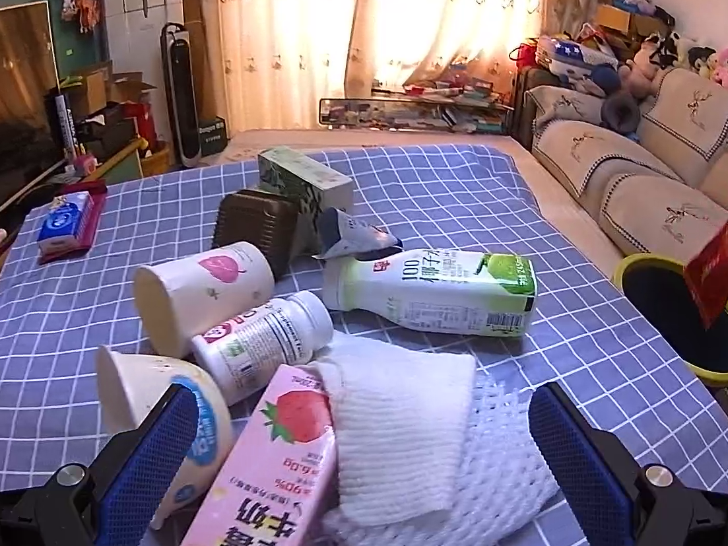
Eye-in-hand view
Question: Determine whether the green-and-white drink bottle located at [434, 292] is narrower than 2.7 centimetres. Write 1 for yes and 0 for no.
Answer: 0

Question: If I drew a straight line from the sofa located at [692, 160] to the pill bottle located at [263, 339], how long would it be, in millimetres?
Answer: Straight line: 2098 millimetres.

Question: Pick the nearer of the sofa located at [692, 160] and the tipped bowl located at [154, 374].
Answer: The tipped bowl is nearer.

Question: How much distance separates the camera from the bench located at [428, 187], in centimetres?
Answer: Somewhere near 48.2 centimetres.

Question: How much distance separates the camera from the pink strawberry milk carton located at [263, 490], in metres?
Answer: The pink strawberry milk carton located at [263, 490] sits about 0.162 metres away.

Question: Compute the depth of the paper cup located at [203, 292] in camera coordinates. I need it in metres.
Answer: 0.238 metres, roughly.

